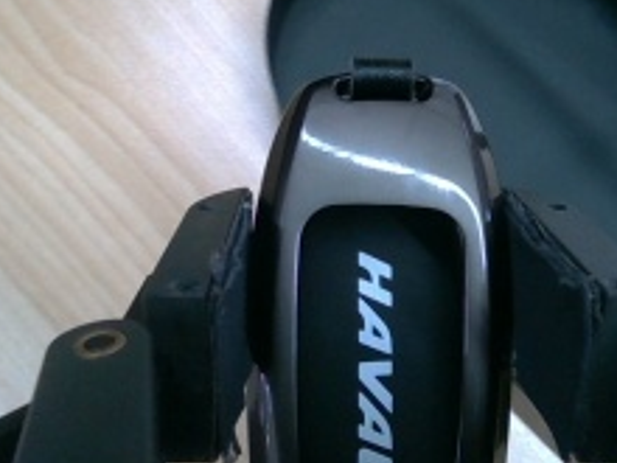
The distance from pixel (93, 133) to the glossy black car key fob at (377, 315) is 7.7 in.
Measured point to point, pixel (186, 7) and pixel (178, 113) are 2.0 in apart.
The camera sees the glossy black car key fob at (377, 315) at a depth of 3.5 in.
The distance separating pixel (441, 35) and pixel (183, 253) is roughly 8.2 in.
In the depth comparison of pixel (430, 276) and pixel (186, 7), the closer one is pixel (430, 276).
